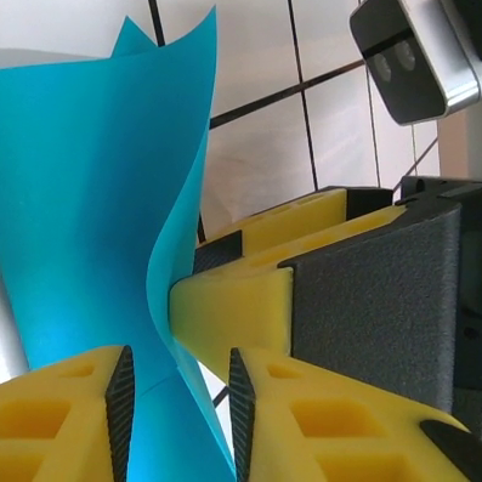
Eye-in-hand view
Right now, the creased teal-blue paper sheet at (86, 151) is 0.064 m from the gripper tips.
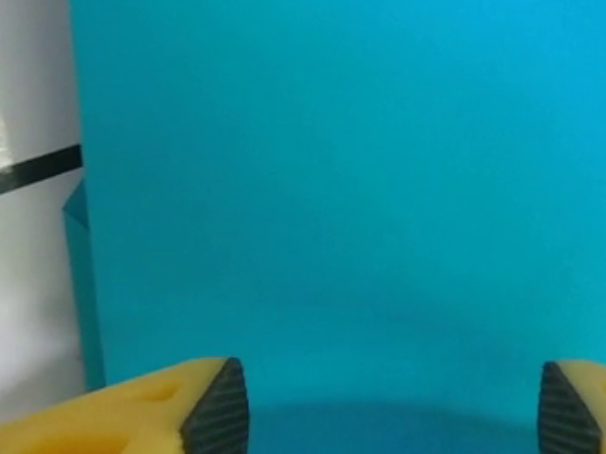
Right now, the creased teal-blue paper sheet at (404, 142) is 0.034 m from the gripper tips.
